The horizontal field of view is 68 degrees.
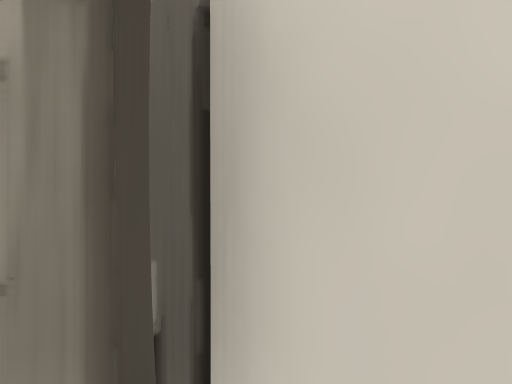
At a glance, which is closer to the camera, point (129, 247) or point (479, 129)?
point (129, 247)

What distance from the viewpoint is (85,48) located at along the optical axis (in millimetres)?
360

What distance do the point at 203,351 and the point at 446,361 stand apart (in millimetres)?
368

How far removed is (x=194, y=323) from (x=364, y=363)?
1.057 ft

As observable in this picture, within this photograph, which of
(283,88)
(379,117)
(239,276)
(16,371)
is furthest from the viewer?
(16,371)

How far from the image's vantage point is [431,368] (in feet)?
0.301

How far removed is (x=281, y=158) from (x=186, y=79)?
260mm

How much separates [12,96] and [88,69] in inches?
2.76

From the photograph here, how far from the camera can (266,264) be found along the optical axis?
19.0 centimetres

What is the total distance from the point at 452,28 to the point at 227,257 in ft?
0.651

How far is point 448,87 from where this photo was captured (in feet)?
0.283

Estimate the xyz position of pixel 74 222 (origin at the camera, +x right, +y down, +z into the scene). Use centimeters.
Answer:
(-17.4, 2.9, 36.4)

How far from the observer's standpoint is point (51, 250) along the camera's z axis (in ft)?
1.173

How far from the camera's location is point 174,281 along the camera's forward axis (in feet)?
1.312

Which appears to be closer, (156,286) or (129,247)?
(129,247)

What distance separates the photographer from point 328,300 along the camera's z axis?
0.136 m

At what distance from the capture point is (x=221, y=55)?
0.262 meters

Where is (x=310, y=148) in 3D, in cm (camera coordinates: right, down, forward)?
(2.1, -1.7, 14.6)

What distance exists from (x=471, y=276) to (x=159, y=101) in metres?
0.355

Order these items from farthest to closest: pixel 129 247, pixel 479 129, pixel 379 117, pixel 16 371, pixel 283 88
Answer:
1. pixel 16 371
2. pixel 283 88
3. pixel 379 117
4. pixel 479 129
5. pixel 129 247

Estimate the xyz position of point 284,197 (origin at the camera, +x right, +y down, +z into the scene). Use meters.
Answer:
(0.013, 0.002, 0.169)

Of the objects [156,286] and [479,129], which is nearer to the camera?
[479,129]

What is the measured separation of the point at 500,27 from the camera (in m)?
0.075
